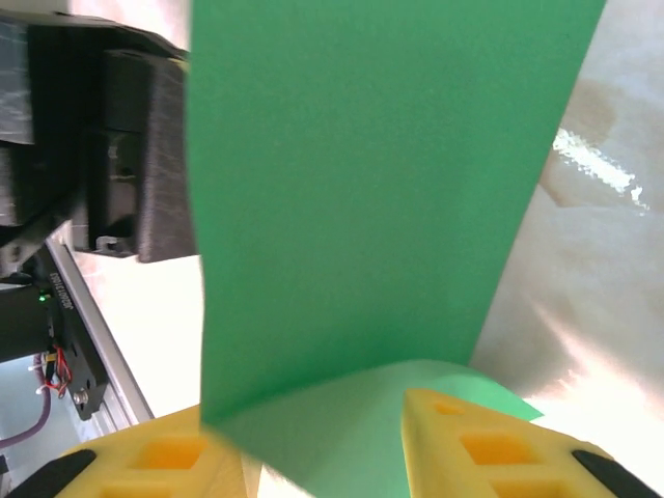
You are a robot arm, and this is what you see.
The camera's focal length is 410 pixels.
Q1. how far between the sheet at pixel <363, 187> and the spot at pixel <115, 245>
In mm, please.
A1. around 84 mm

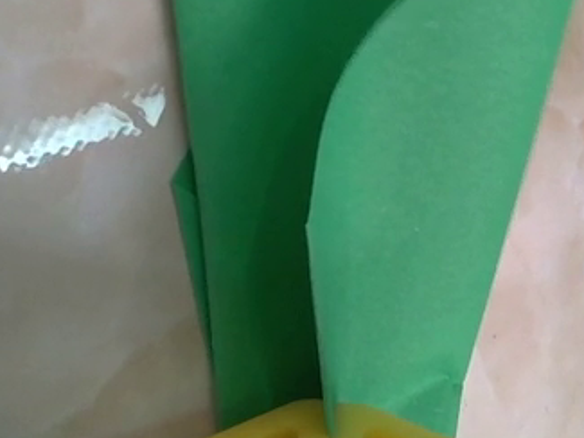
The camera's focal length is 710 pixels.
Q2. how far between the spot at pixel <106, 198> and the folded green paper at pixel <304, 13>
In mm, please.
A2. around 34 mm

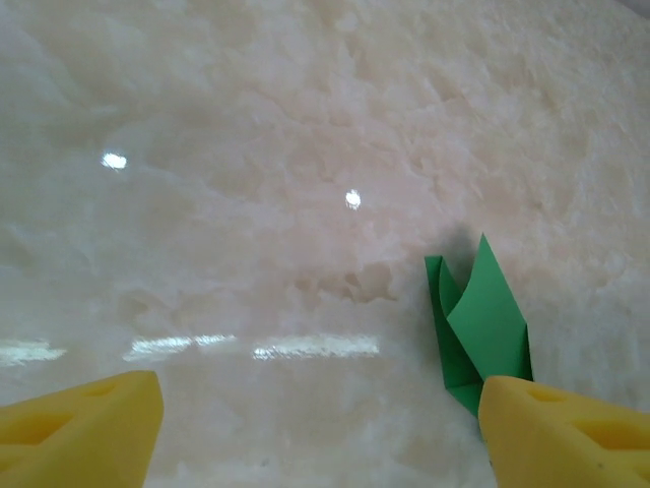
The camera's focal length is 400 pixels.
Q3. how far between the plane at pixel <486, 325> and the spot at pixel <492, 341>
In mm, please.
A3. around 12 mm

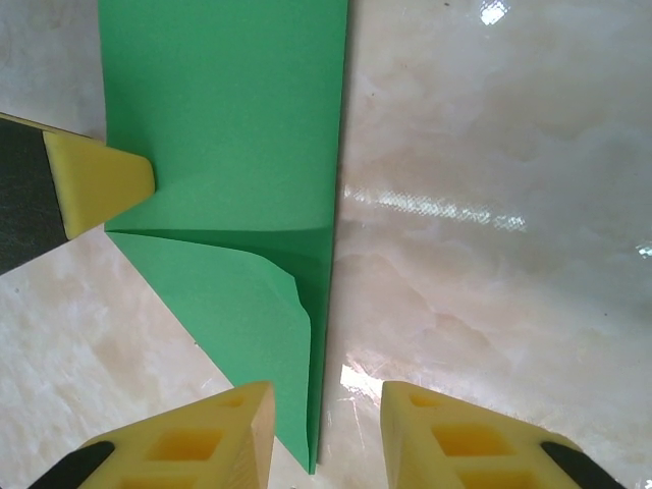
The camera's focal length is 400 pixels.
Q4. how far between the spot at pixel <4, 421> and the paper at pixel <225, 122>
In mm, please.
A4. around 314 mm

